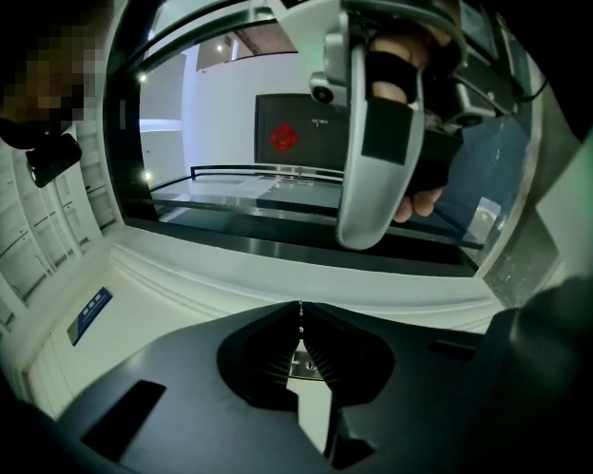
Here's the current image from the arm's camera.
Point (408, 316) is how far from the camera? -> 14.0 inches
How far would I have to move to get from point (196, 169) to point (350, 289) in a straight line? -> 69.1 inches
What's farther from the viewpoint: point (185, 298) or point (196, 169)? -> Point (196, 169)
